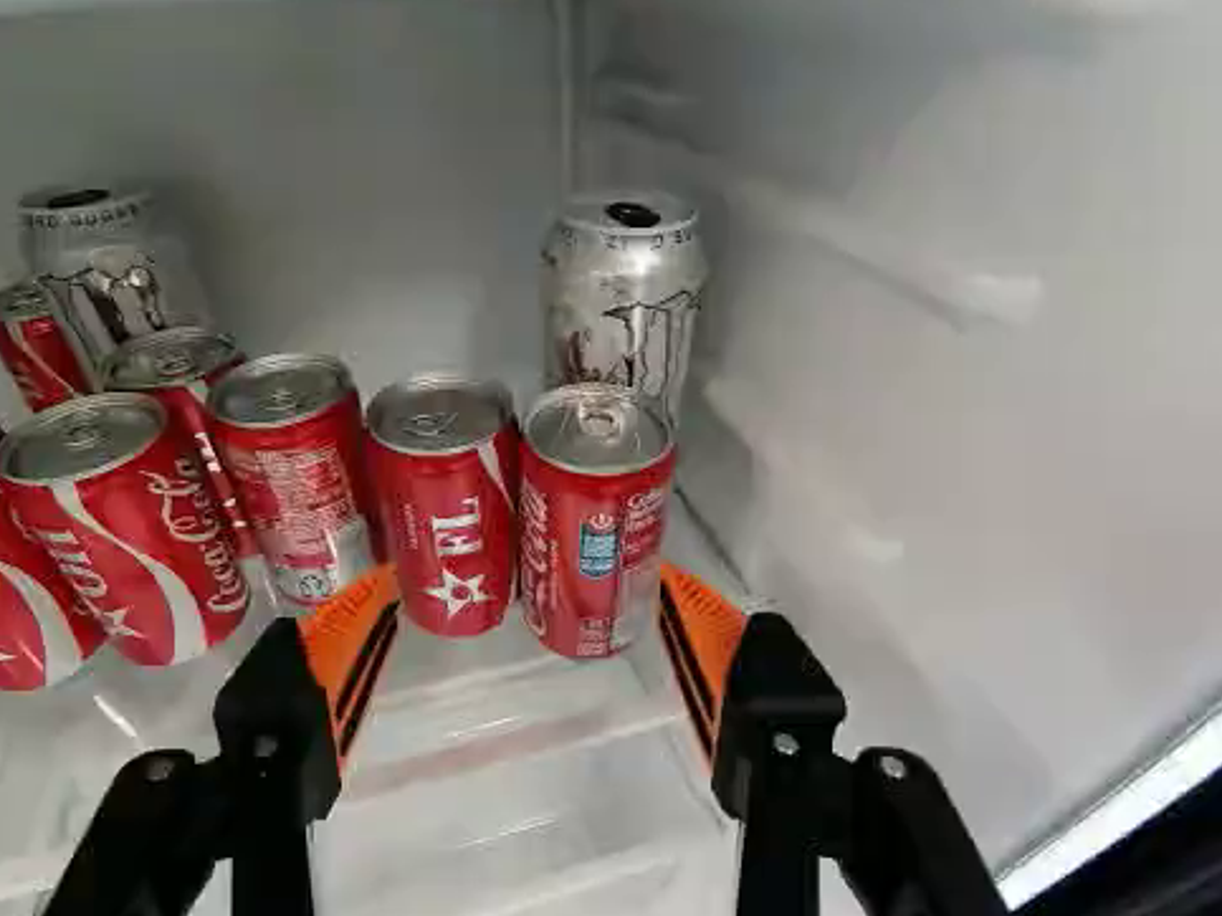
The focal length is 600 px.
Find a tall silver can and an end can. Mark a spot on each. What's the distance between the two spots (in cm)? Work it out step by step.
Tall silver can: pixel (626, 302), depth ≈ 22.4 cm
End can: pixel (598, 525), depth ≈ 20.4 cm
Offset across the image ≈ 8.2 cm
Depth offset = 22.4 - 20.4 = 2.0 cm
Total distance = √(offset across the image² + depth offset²) = √(8.2² + 2.0²) = 8.4 cm
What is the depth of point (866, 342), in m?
0.19
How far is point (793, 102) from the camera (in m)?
0.20
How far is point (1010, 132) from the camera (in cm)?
13.5
